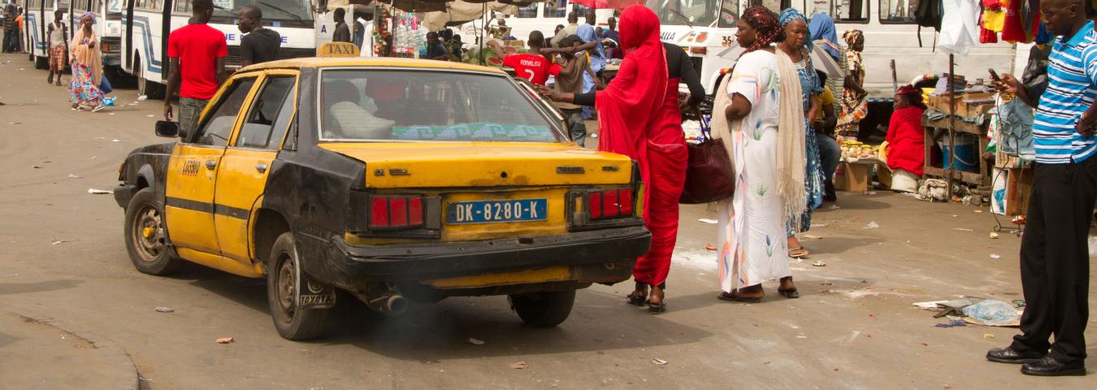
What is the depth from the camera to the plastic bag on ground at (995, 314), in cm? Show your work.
Edges: (961, 310), (1022, 314)
Physical size parallel to the image plane ≈ 34.3 cm
Size in the image = √((1022 − 961)² + (314 − 310)²) = 61 px
Focal length ≈ 1140 px
Depth = focal length × physical size ÷ size in the image = 1140 × 34.3 ÷ 61 = 641.0 cm
